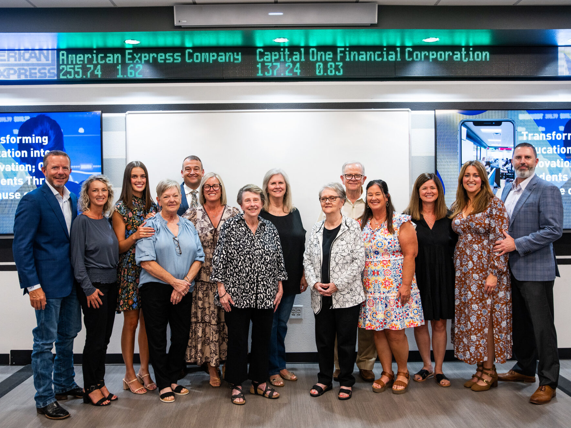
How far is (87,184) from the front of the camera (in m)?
2.91

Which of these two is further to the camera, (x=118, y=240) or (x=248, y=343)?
(x=248, y=343)

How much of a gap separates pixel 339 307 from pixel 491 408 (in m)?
1.31

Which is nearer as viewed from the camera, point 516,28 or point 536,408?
point 536,408

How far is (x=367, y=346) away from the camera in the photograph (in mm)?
3519

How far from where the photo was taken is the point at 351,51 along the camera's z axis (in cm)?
385

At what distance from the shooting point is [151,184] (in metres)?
3.86

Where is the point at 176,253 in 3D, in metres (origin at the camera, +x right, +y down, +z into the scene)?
(-0.81, 0.29, 2.96)

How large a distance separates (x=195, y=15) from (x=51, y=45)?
4.76 ft

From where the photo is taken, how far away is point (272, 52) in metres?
3.84

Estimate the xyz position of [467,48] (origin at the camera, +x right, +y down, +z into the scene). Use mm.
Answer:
(1743, -1586, 3877)

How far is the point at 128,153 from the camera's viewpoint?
3.84 m

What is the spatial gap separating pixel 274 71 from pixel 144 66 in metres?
1.25

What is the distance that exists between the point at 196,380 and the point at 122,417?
2.49 feet

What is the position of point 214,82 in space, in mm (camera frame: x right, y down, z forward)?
(-695, -1278, 3899)

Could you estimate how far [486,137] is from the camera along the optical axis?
3874mm

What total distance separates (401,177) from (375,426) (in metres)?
2.21

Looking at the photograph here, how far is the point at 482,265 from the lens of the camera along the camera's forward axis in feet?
10.3

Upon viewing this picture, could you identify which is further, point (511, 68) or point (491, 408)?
point (511, 68)

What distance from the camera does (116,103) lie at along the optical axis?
3.88m

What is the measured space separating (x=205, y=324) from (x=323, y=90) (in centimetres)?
242
